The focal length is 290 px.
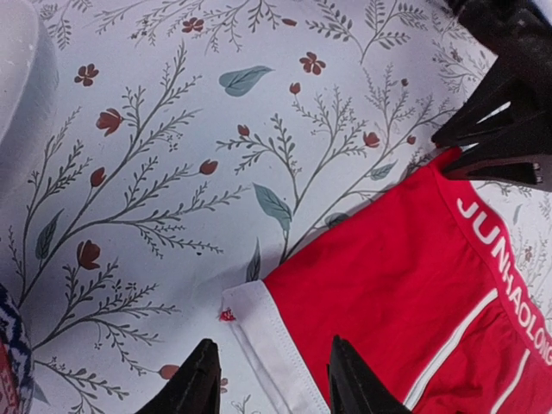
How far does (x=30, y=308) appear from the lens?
0.394 feet

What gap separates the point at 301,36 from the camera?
6.77 inches

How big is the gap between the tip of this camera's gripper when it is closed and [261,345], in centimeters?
5.1

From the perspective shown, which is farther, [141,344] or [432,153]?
[432,153]

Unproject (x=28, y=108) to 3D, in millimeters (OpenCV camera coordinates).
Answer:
(-95, -37, 82)

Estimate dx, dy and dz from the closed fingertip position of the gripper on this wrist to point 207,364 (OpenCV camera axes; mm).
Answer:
(-20, -4, -16)

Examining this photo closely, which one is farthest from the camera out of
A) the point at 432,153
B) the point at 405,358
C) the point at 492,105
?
the point at 432,153

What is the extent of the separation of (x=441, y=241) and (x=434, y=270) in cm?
1.8

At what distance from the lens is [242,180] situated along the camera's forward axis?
152mm

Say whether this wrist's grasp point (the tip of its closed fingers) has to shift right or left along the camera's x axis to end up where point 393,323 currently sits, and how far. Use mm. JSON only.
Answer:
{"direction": "right", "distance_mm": 68}

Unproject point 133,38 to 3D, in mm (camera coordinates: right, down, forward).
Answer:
(-89, -105, 152)

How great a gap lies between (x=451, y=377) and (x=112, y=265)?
221 millimetres

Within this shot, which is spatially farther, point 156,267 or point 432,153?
point 432,153

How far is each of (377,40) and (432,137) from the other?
0.081m

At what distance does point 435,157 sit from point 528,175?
6.5cm

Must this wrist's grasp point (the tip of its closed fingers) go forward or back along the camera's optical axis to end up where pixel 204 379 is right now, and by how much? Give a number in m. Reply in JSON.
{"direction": "back", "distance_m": 0.019}

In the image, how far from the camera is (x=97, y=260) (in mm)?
133

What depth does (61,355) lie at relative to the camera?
120 millimetres

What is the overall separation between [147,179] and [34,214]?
0.074 metres

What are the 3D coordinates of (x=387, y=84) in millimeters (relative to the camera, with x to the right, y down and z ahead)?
(77, -80, 178)

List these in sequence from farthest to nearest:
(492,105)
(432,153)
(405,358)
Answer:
(432,153) → (405,358) → (492,105)

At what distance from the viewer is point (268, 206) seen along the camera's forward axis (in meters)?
0.152

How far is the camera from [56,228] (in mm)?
130

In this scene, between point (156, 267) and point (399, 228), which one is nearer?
point (156, 267)

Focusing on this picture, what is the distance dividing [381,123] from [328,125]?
37 mm

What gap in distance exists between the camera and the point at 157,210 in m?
0.142

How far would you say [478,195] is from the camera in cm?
17.8
